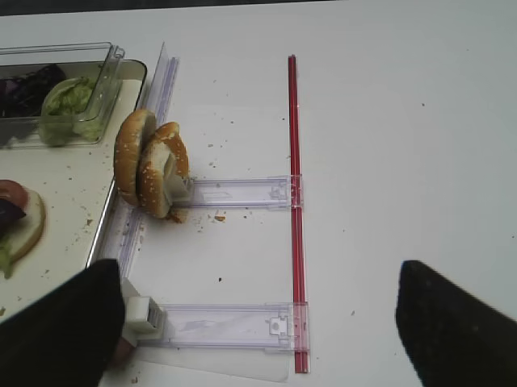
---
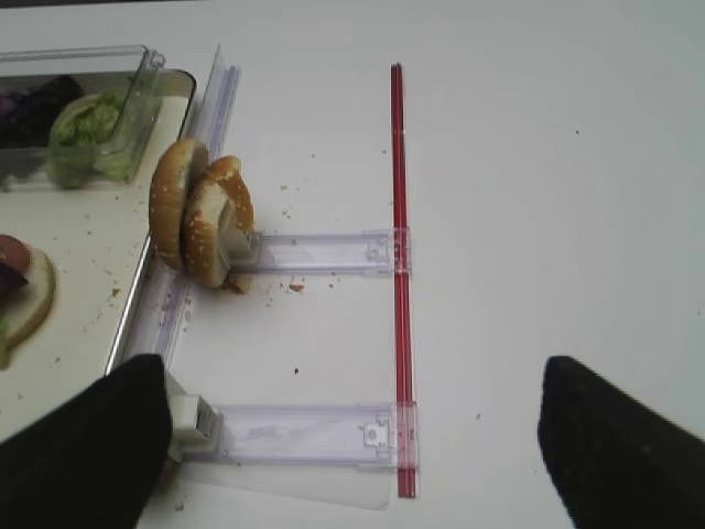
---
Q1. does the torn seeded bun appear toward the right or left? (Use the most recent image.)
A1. left

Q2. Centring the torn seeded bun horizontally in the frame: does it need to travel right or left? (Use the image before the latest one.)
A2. right

